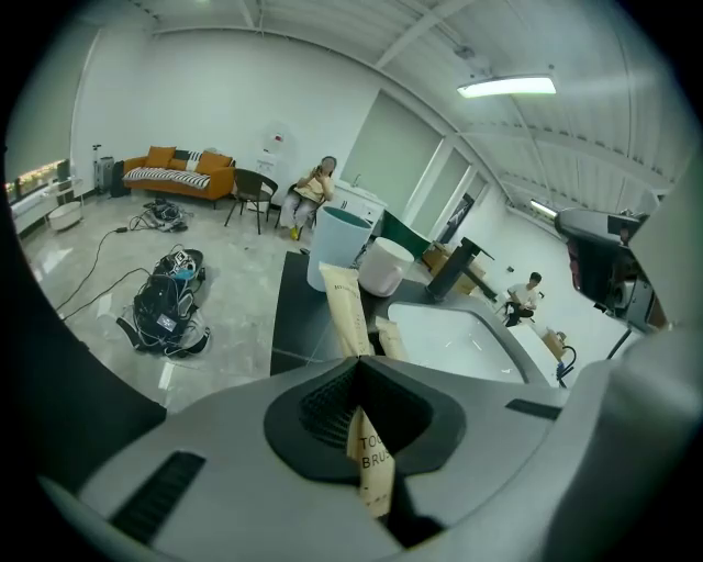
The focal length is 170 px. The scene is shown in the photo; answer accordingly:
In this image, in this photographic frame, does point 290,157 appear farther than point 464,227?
No

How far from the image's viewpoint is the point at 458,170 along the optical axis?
9.107 feet

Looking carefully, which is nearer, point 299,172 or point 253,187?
point 253,187

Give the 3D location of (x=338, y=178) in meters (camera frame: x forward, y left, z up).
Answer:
(2.368, 0.237, 1.579)

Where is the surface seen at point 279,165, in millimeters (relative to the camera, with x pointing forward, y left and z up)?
(1965, 1053, 1610)

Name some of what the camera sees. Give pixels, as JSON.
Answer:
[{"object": "toothbrush box", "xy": [347, 312]}]

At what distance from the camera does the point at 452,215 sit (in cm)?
358.2

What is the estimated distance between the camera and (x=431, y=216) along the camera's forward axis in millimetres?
3348

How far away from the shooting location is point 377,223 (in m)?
2.928

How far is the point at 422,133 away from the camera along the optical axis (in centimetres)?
223.3

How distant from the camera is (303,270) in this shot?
0.920ft

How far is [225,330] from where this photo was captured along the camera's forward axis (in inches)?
30.83

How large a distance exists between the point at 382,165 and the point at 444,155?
50.18 inches

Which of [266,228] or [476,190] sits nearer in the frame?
[266,228]

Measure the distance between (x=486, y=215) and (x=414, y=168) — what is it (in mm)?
2508

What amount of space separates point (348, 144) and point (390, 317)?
107.63 inches

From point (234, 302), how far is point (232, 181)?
1.982 m

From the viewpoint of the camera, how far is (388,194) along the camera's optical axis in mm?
2849
